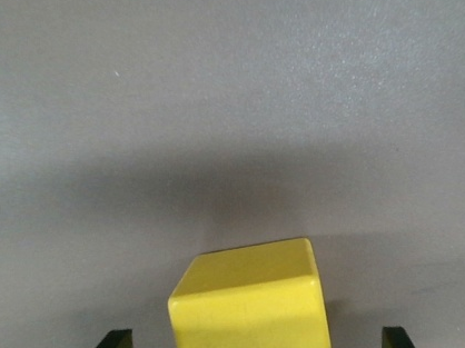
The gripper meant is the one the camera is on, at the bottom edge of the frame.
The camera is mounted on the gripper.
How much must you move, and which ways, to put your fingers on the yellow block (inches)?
left 0.1, up 0.7, back 0.8
